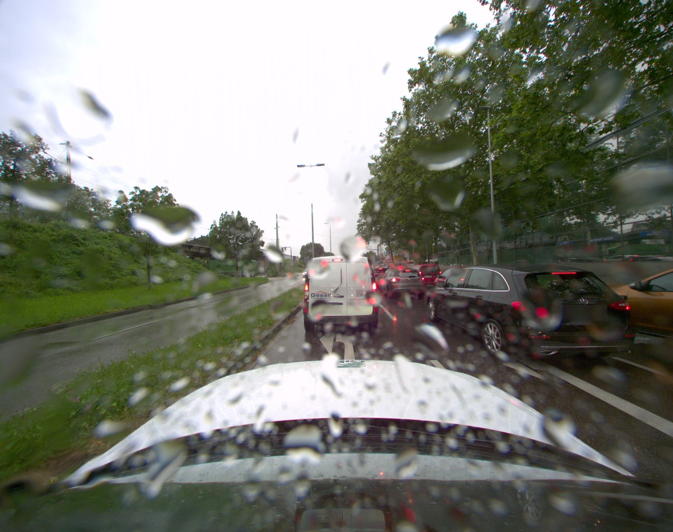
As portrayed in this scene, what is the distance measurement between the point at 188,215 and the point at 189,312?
39.6 ft

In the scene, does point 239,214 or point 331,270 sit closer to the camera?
point 331,270

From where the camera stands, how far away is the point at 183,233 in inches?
761

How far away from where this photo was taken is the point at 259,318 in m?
6.57

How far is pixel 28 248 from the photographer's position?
17603 mm

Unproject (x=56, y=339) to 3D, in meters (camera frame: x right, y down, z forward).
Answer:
(-9.81, 2.56, 8.69)

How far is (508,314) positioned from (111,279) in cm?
2579

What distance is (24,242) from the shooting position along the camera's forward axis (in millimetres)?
17750

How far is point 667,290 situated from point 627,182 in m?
24.3

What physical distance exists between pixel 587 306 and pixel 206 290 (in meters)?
20.5

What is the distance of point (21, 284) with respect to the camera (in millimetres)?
13573

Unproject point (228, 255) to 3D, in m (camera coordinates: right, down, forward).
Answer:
(-13.93, -1.10, 31.21)

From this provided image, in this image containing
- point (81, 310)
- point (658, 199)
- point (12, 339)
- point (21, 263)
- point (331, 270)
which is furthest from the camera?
point (658, 199)

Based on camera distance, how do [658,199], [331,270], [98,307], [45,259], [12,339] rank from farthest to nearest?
1. [658,199]
2. [45,259]
3. [98,307]
4. [12,339]
5. [331,270]

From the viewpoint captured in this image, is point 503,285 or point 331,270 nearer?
point 503,285

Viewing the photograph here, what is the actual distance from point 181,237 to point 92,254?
923 centimetres

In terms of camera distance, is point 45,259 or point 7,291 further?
point 45,259

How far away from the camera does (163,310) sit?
13605 millimetres

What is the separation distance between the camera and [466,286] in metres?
5.26

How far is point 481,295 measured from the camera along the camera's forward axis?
444 centimetres

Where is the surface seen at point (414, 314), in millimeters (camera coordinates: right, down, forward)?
(3301, 2230, 11386)

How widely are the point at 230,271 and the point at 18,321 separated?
44430 mm

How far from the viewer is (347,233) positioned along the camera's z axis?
18.4ft
